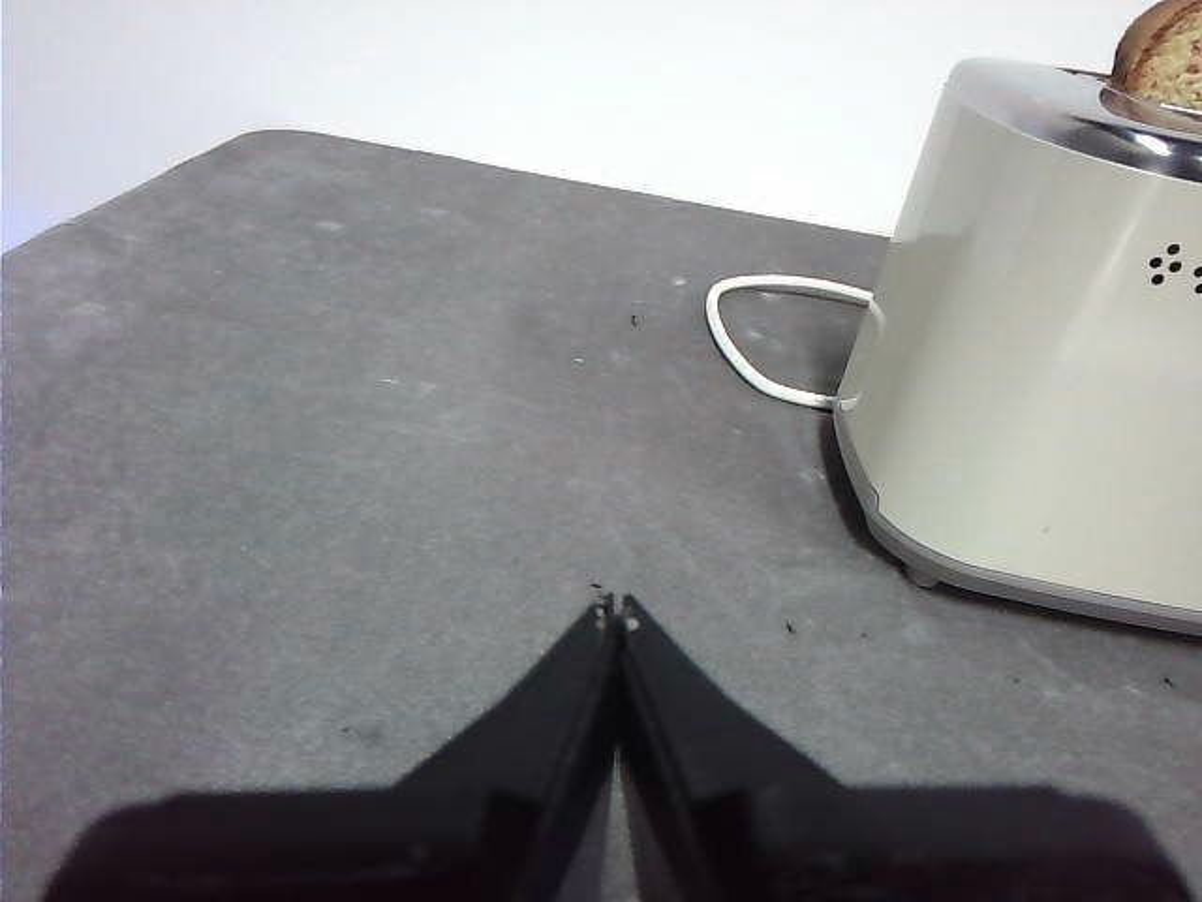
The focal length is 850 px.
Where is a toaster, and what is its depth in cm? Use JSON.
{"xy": [1054, 357], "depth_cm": 27.8}
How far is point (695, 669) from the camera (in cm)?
10.3
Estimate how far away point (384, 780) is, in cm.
23.9
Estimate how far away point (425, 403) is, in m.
0.41
